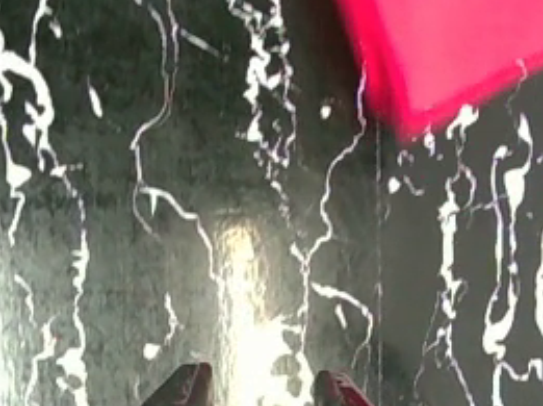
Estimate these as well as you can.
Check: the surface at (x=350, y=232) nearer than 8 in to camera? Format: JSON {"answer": false}
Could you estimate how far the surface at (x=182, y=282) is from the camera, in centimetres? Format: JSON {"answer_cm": 31.7}
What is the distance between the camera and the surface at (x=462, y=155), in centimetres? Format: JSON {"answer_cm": 39.6}
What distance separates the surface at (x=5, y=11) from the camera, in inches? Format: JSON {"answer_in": 11.2}
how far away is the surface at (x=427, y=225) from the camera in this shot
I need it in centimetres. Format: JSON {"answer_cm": 38.3}
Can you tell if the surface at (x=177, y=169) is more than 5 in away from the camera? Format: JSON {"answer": true}
